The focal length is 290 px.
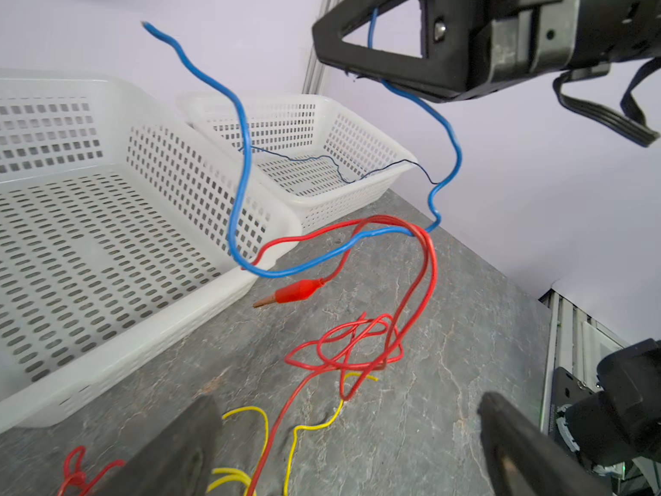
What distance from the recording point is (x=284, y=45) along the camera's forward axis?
0.653 meters

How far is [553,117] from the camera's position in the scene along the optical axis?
498mm

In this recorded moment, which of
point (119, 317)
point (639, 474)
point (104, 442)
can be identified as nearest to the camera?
point (104, 442)

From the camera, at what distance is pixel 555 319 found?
0.524m

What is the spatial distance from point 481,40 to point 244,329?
302mm

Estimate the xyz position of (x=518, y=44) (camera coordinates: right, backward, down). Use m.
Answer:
(0.071, -0.105, -0.071)

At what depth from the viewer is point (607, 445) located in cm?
30.2

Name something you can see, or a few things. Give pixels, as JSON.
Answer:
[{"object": "yellow cable", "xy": [311, 428]}, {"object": "red cable", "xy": [350, 347]}]

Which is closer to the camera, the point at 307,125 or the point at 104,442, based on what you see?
the point at 104,442

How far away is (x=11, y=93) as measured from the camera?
324 mm

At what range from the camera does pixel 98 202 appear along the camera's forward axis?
0.367 meters

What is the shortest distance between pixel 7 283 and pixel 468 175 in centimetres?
70.6

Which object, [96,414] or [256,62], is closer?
[96,414]

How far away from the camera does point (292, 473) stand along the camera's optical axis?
0.244 metres

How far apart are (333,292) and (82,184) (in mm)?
341

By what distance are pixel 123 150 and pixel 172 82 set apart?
19.3 centimetres

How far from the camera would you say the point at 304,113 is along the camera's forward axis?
0.598m

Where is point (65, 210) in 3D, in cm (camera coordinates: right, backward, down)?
(-29.9, -34.3, -3.9)
